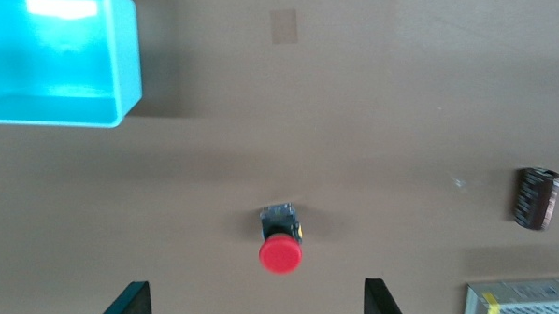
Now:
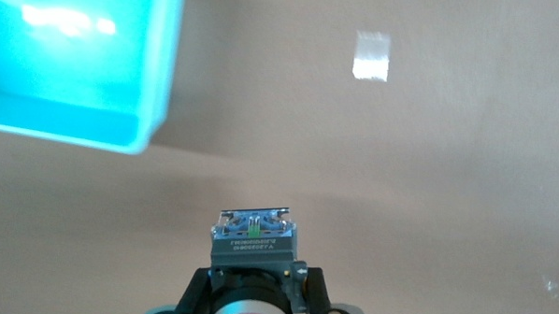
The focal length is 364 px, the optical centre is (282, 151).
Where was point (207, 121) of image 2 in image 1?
[171, 94]
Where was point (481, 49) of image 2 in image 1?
[372, 6]
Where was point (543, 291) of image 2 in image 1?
[454, 187]
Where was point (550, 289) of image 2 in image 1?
[459, 185]
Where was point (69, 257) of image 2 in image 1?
[97, 202]
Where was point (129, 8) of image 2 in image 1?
[99, 21]
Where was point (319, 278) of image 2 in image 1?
on the gripper
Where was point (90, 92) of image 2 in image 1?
[85, 86]
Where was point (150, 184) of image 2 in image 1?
[141, 145]
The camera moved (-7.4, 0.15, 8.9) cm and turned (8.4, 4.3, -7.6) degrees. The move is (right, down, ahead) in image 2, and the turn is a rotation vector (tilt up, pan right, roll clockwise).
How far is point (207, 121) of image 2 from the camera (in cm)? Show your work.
Match in image 1: (171, 94)
Lens distortion: small
Corrected for the turn = (171, 94) rotated by (-8.4, -4.3, 7.6) degrees = (148, 131)
Parallax in x = 148 - 207 = -59 px
Pixels from centre = 148 - 282 = -134 px
Depth = (focal length · move right - pixels from centre · move ahead) / parallax = (364 · (-7.4) - (-134) · 8.9) / (-59) = (-2693.6 - (-1192.6)) / (-59) = -1501 / (-59) = 25.4 cm
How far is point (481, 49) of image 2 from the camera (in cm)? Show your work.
Match in image 1: (372, 6)
Lens distortion: small
Corrected for the turn = (372, 6) rotated by (-8.4, -4.3, 7.6) degrees = (354, 77)
Parallax in x = 354 - 481 = -127 px
Pixels from centre = 354 - 282 = 72 px
Depth = (focal length · move right - pixels from centre · move ahead) / parallax = (364 · (-7.4) - 72 · 8.9) / (-127) = (-2693.6 - 640.8) / (-127) = -3334.4 / (-127) = 26.3 cm
